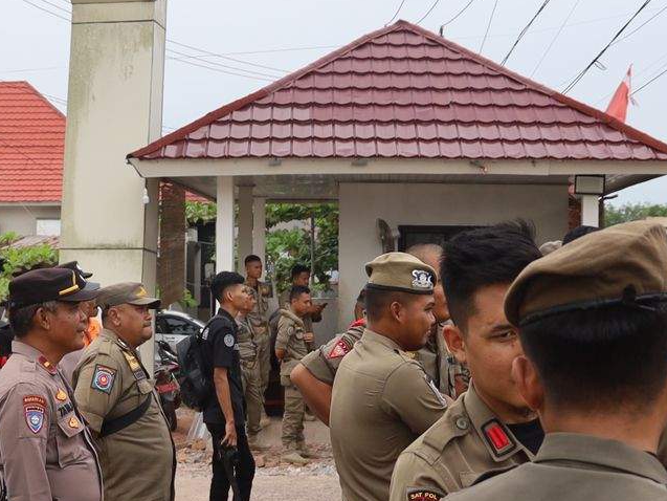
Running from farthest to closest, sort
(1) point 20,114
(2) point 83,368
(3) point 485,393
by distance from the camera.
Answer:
(1) point 20,114
(2) point 83,368
(3) point 485,393

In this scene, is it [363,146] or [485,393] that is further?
[363,146]

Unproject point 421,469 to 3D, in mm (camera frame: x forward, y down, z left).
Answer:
(2493, 477, -192)

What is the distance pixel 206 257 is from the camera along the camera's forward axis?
25.8 meters

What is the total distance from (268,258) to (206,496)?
1065 centimetres

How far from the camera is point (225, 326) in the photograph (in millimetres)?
8122

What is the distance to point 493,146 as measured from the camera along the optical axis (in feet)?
39.1

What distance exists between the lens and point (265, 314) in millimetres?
11894

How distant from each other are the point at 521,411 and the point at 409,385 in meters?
0.79

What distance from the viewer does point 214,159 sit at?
11.6 metres

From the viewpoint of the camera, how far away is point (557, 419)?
1.53 metres

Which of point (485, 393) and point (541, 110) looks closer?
point (485, 393)

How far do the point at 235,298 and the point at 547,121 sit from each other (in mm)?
5190

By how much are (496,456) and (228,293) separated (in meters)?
6.06

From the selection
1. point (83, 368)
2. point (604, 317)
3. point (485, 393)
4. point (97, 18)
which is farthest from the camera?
point (97, 18)

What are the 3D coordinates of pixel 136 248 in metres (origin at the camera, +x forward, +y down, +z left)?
(11.36, -0.01, 1.95)

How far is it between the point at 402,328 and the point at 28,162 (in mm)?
21601

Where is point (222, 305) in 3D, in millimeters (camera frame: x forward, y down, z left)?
(8479, 409, 821)

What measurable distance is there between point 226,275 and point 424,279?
5298 millimetres

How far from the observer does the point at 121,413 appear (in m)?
4.70

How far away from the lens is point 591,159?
38.4ft

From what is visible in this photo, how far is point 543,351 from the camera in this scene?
5.07 feet
